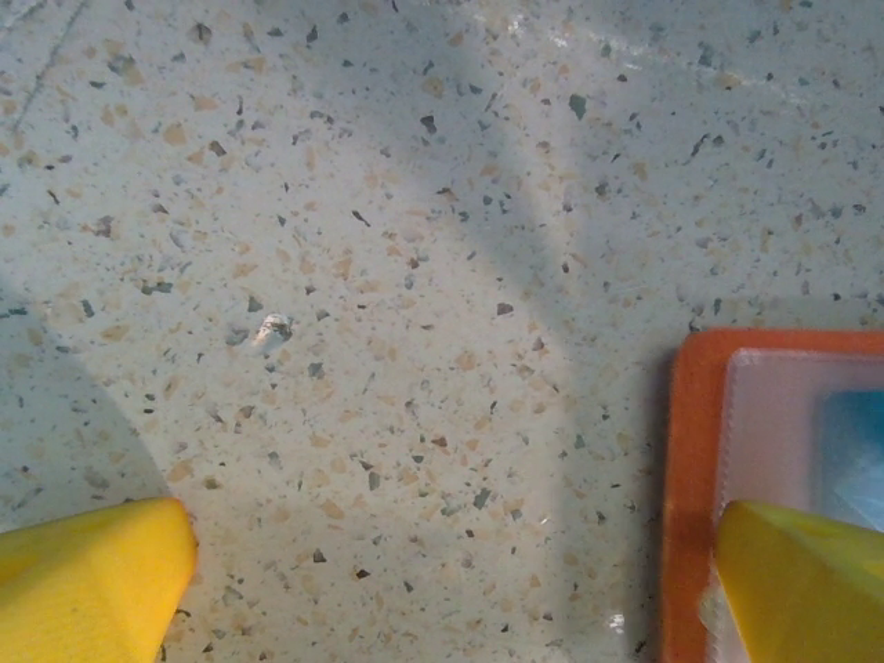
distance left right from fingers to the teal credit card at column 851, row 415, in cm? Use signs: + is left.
-8.0
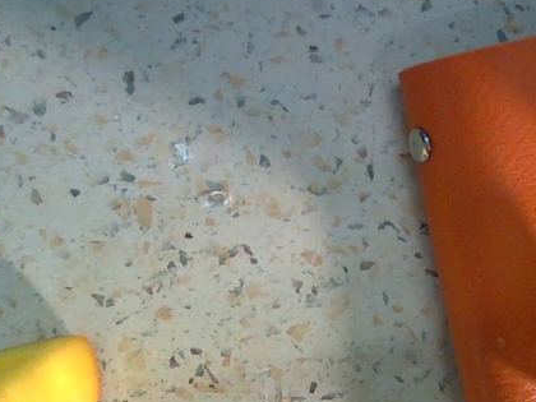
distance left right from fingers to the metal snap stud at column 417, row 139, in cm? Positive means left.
-1.4
